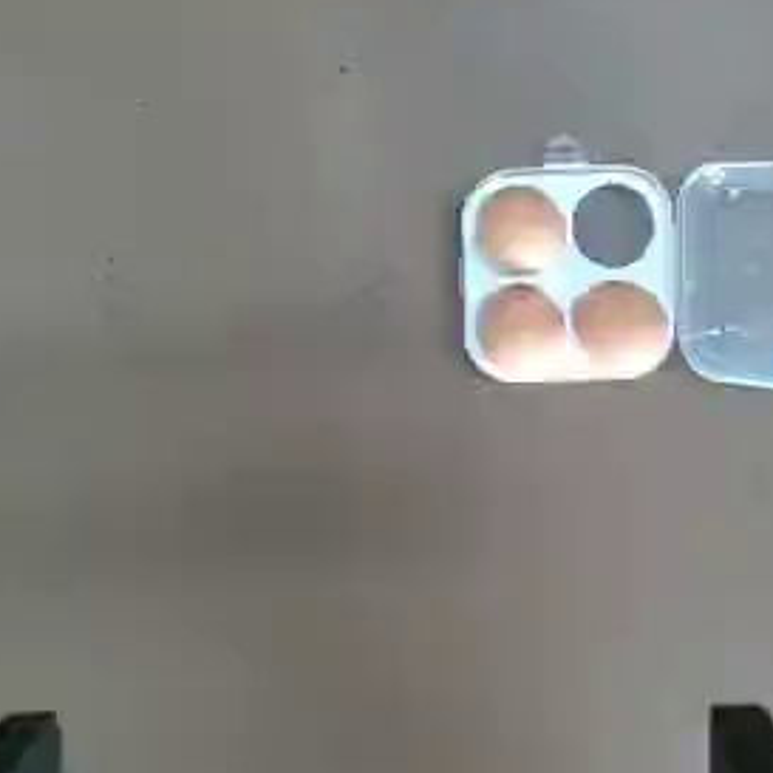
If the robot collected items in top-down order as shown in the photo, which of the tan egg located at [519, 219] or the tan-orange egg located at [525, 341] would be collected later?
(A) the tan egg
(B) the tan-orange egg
(B)

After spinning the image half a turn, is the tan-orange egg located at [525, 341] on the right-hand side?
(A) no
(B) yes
(A)

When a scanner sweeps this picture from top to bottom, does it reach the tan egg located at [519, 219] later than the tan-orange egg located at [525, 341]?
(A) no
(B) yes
(A)

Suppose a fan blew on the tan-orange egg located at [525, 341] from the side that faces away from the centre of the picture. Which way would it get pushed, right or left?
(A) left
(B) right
(A)

